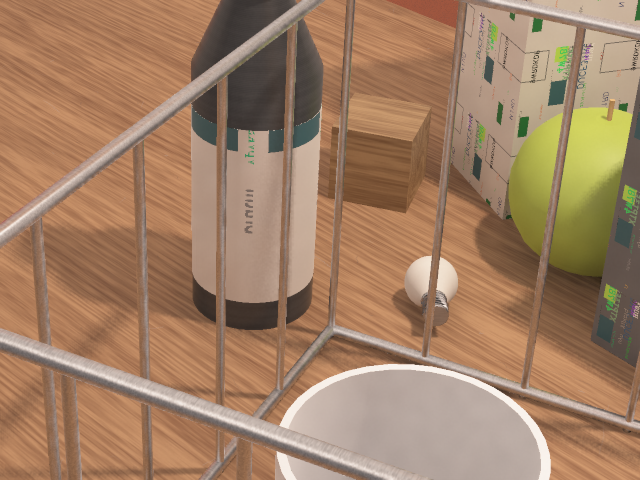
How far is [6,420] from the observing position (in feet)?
1.797

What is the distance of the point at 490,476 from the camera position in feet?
1.537

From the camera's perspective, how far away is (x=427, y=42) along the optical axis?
0.885 meters

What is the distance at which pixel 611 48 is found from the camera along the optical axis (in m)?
0.664

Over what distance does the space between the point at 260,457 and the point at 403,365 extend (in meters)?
0.098

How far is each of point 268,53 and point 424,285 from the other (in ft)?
0.444

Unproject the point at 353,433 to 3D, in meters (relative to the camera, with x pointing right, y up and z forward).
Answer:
(0.012, -0.068, 0.473)

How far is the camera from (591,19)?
480 millimetres

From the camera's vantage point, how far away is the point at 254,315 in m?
0.603

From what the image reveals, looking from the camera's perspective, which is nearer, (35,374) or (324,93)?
(35,374)

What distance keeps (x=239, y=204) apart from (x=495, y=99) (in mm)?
175

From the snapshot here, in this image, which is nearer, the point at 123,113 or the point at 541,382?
the point at 541,382

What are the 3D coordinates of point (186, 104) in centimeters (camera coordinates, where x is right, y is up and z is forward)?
(-4.1, 4.2, 41.5)

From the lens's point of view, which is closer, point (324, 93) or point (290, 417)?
point (290, 417)

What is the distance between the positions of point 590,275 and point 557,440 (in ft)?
0.379

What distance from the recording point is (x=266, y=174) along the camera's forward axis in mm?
565

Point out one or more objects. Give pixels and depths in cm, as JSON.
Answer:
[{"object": "bulb", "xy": [420, 285], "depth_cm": 61.2}]

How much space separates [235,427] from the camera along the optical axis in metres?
0.285
